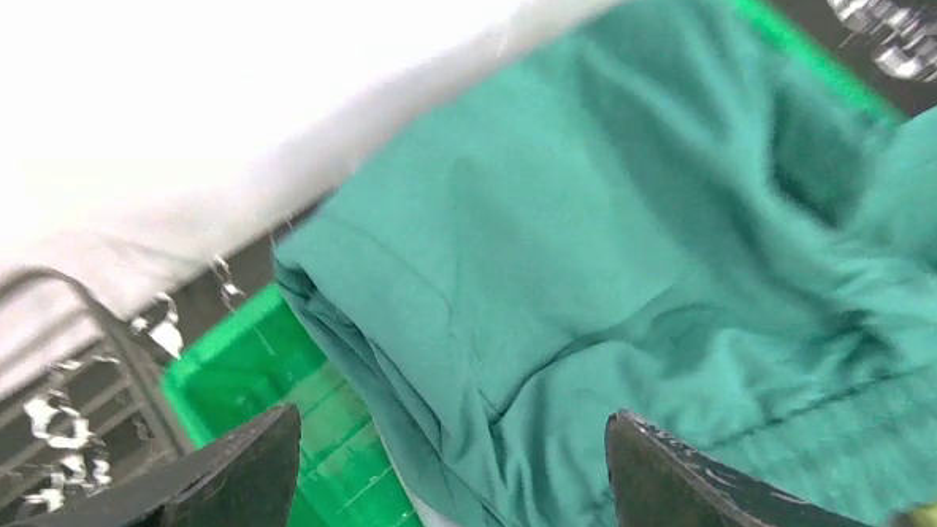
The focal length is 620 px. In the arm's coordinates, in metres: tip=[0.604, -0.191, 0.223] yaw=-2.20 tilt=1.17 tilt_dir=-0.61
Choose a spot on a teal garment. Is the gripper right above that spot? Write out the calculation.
Teal garment: at (652, 224)
Where the gripper would land: (459, 465)
Gap right in the picture ~ 0.084 m
Gap up in the picture ~ 0.107 m
Picture right, in the arm's axes = (cos(yaw), sin(yaw)) = (cos(-2.20), sin(-2.20)) = (-0.589, -0.808)
Picture up, in the arm's axes = (-sin(yaw), cos(yaw)) = (0.808, -0.589)
Move = gap right * picture right + gap up * picture up = 0.084 * (-0.589, -0.808) + 0.107 * (0.808, -0.589) = (0.037, -0.131) m
Target = tip + move = (0.604, -0.191) + (0.037, -0.131) = (0.641, -0.322) m
Distance to move = sqrt(0.037**2 + (-0.131)**2) = 0.136 m
Lined up (within 0.02 m)? 0.136 >= 0.02, so no
